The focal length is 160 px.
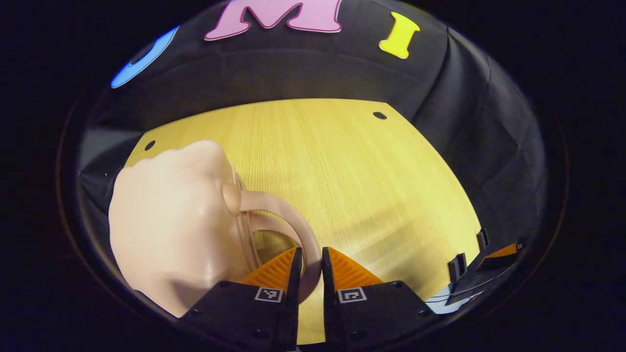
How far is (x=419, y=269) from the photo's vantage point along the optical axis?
0.201 meters

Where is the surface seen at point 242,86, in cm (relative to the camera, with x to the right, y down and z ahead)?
(-21.4, -32.1, 36.8)

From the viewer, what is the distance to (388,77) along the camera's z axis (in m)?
0.360

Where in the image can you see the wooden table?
[352,186]

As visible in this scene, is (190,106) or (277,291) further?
(190,106)

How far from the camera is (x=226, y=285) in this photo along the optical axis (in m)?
0.056

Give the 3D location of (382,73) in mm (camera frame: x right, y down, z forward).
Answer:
(223, -381, 350)

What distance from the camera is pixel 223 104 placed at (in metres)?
0.408

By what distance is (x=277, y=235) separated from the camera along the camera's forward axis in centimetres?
20.8

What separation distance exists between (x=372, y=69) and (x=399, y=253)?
1.840 feet

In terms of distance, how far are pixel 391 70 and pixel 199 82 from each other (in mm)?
593

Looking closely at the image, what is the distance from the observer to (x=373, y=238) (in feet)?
0.779

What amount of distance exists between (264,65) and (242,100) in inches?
6.22

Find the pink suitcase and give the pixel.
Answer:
(166, 220)

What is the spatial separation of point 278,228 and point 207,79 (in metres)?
0.498

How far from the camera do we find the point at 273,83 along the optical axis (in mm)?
390

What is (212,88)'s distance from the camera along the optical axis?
0.333 metres
